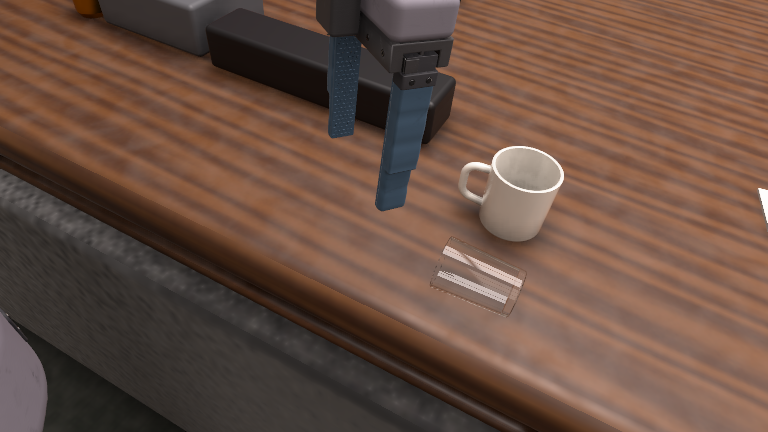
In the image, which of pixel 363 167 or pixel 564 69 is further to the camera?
pixel 564 69

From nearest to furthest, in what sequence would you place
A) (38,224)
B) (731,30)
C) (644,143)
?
(38,224)
(644,143)
(731,30)

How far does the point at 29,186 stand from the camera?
79.2cm

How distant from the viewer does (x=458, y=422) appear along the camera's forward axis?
1.900 feet

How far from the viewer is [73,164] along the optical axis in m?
0.727

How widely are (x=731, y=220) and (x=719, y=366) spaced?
0.267 metres

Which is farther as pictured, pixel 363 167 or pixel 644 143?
pixel 644 143

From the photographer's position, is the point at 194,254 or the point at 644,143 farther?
the point at 644,143

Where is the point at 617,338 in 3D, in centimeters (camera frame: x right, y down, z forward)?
(27.0, 14.1, 57.9)

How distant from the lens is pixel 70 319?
103.8 centimetres

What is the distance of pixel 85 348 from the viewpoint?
115.3 cm

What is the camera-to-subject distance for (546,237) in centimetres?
68.2

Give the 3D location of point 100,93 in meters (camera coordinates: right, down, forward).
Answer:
(-0.476, -0.206, 0.841)

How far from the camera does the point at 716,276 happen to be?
2.146 feet

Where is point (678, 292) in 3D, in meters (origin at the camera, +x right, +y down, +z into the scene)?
(0.371, 0.096, 0.631)

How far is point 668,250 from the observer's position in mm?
680

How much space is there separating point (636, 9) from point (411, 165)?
3.737ft

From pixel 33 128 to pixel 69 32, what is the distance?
12.31 inches

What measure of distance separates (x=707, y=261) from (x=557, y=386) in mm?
309

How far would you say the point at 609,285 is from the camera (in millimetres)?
632

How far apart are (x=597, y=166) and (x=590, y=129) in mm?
101

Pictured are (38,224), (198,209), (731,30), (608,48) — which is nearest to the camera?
(198,209)

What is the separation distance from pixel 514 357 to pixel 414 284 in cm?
14.2
